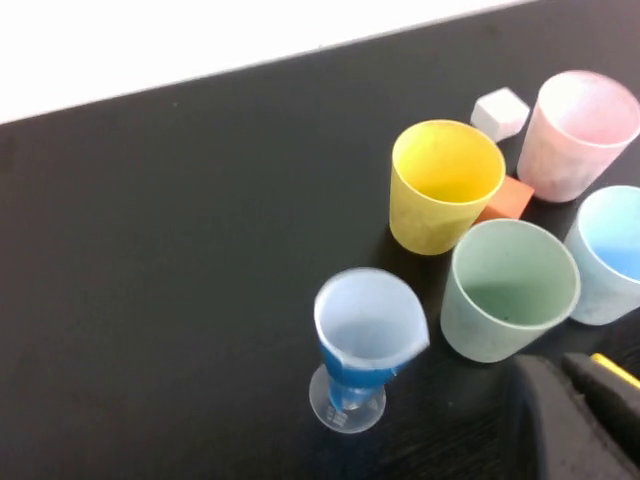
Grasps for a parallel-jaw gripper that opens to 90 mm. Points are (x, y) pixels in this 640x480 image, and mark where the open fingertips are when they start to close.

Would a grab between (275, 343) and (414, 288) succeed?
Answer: Yes

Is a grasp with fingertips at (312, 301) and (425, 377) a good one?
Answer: Yes

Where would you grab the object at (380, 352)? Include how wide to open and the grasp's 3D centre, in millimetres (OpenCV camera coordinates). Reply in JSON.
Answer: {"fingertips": [[292, 321], [437, 365]], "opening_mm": 83, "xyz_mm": [23, 54, 338]}

